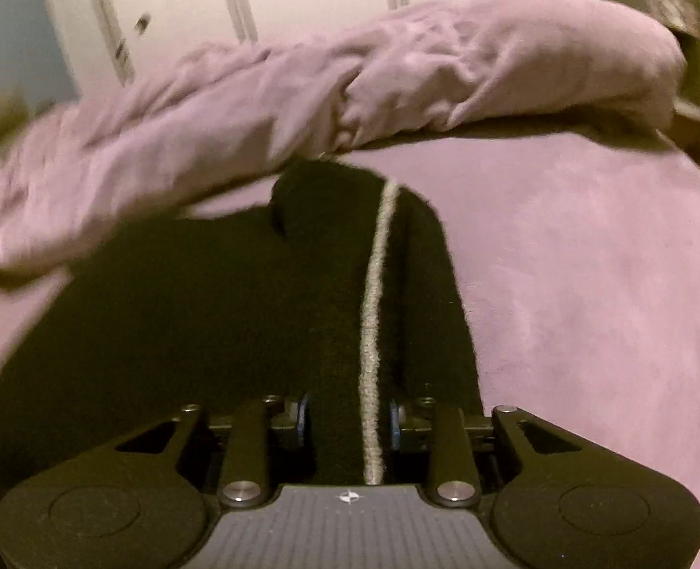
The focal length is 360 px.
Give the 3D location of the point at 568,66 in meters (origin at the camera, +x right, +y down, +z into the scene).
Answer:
(0.218, -0.223, 0.268)

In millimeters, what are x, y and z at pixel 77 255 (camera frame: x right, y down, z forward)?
(-369, -44, 392)

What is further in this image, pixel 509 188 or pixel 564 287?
pixel 509 188

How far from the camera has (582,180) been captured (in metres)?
0.251

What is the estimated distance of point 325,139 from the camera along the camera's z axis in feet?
1.249

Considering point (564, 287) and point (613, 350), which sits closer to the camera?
point (613, 350)

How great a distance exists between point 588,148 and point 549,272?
196mm

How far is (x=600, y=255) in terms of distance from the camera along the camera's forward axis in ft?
0.628

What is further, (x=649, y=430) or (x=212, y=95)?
(x=212, y=95)

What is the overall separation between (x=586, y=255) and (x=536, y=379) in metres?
0.100

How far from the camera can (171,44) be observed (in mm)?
1372

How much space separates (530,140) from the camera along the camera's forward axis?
31.6 cm

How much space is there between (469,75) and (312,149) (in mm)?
191

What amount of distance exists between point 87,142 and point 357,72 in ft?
2.024

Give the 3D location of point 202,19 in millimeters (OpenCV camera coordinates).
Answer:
(-707, -1296, 1307)

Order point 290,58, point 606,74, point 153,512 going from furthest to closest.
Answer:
point 290,58 > point 606,74 > point 153,512

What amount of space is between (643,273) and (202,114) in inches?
17.34

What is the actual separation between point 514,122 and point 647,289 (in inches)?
10.52

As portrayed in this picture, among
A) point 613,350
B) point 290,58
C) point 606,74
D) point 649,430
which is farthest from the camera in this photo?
point 290,58

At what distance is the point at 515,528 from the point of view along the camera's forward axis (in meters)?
0.043

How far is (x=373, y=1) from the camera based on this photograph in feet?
4.168

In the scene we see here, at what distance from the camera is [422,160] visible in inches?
13.09

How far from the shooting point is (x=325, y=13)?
4.316ft
